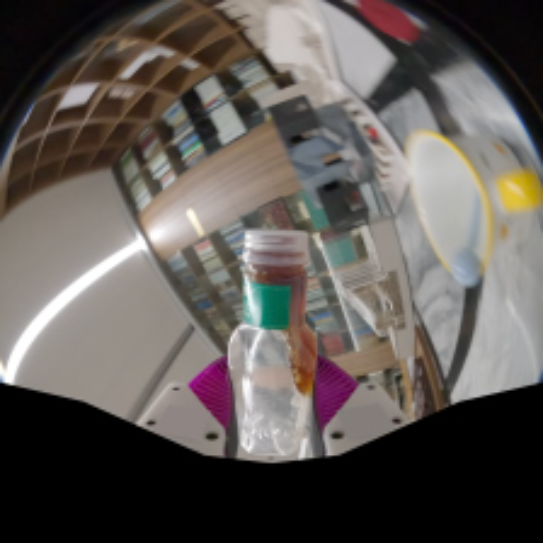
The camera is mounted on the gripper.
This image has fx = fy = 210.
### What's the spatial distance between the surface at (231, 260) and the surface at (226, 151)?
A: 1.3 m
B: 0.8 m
A

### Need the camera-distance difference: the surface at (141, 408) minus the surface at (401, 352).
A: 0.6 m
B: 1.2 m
B

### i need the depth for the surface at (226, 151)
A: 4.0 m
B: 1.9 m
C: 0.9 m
B

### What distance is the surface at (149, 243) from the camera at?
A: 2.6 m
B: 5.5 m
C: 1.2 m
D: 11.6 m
A

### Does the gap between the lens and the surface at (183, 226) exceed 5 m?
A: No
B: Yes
A

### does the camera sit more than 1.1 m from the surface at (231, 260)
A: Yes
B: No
A

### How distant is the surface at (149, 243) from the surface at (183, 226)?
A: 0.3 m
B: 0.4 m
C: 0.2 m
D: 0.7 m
D

